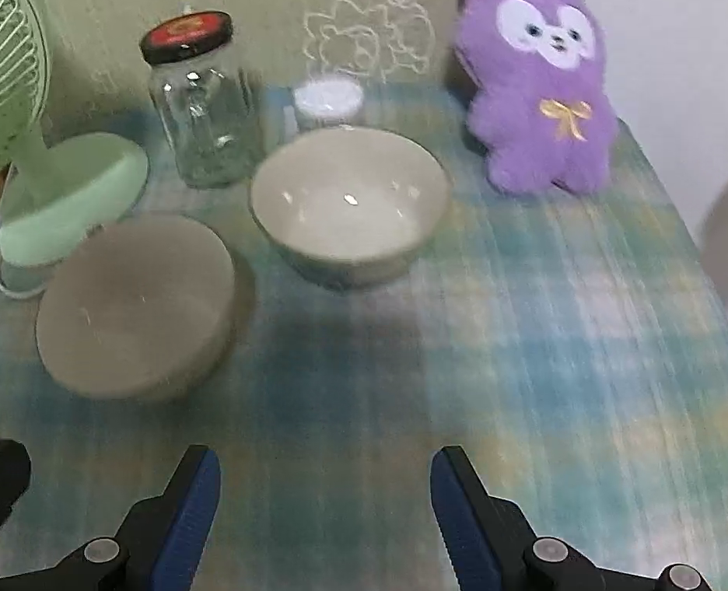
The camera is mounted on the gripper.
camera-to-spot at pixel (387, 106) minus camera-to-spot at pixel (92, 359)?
21.3 centimeters
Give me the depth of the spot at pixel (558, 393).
28.7 centimeters
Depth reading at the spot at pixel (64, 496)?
24.2 centimeters
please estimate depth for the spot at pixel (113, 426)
27.2 centimeters
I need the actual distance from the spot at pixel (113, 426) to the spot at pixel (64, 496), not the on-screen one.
5.9 centimeters
